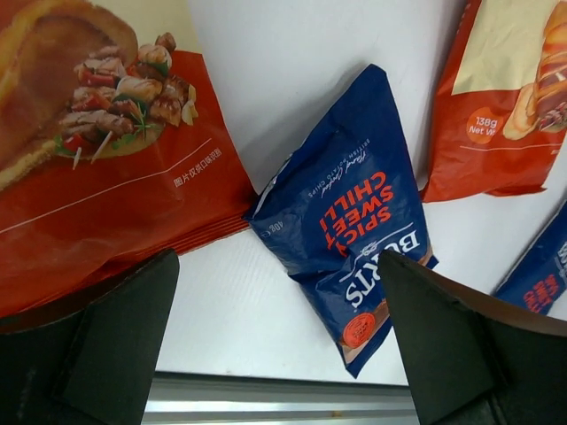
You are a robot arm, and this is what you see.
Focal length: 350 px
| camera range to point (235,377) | 10.3 inches |
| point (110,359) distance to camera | 3.6 inches |
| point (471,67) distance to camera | 9.6 inches |
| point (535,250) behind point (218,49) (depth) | 9.6 inches |
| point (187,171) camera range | 6.1 inches |
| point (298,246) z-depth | 8.2 inches |
